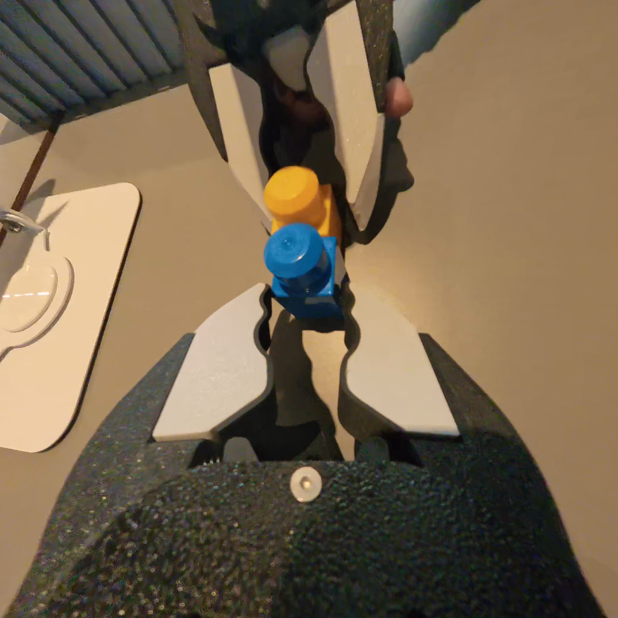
The distance from the camera to pixel [340, 427] is 134 mm.
The distance from the camera to pixel [454, 185] is 159 mm.
The distance from the camera to pixel [474, 138] is 164 mm.
